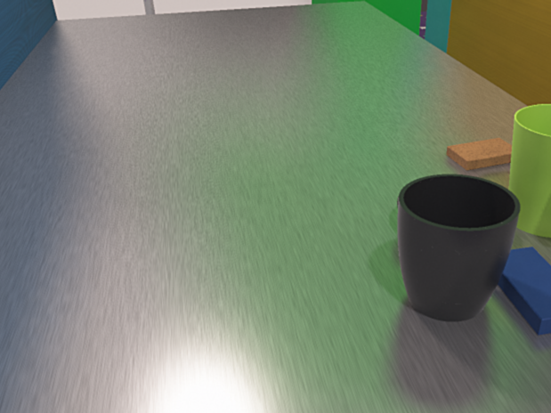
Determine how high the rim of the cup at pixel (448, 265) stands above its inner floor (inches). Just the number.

3.4

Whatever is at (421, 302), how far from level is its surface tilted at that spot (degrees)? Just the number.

75

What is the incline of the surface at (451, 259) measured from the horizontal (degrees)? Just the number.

87

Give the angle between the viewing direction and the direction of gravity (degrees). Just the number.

61

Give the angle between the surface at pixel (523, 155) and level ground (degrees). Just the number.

85

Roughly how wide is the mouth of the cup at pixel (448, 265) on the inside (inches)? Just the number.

3.2

